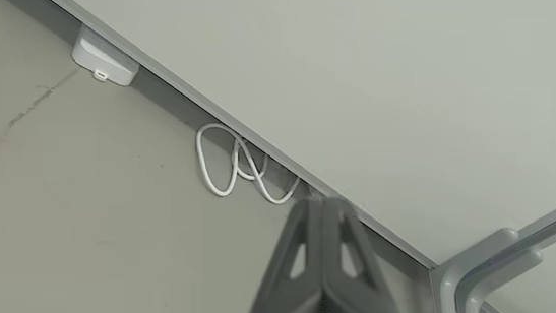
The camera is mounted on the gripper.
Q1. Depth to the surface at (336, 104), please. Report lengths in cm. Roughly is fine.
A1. The distance from the camera to the surface at (336, 104) is 77cm.

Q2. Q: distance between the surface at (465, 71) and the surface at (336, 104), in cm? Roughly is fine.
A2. A string stretched from the surface at (465, 71) to the surface at (336, 104) would measure 20cm.

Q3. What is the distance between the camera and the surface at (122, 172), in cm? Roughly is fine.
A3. The depth of the surface at (122, 172) is 72cm.

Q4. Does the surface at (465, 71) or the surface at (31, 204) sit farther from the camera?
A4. Of the surface at (465, 71) and the surface at (31, 204), the one farther from the camera is the surface at (465, 71).

